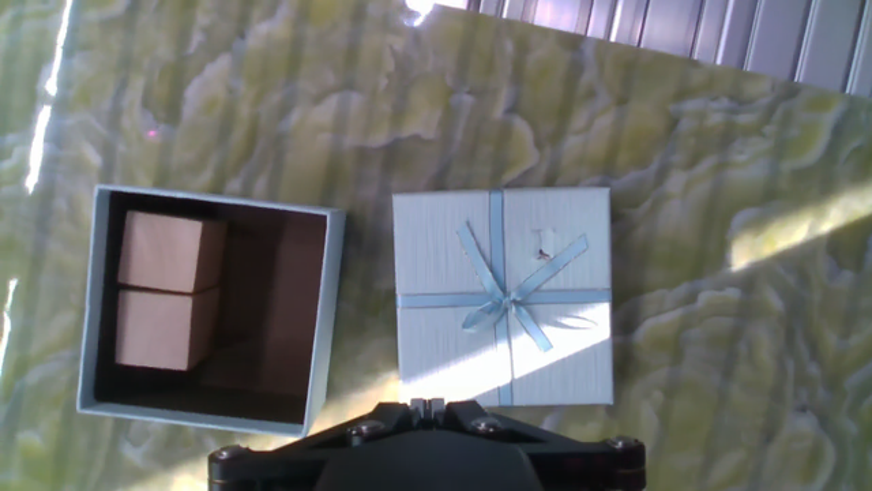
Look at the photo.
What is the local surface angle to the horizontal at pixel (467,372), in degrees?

4

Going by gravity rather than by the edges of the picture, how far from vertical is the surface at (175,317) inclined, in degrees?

89

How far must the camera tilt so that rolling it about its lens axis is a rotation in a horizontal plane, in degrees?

5

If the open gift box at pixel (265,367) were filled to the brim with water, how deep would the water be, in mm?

66

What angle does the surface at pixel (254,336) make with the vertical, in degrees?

89

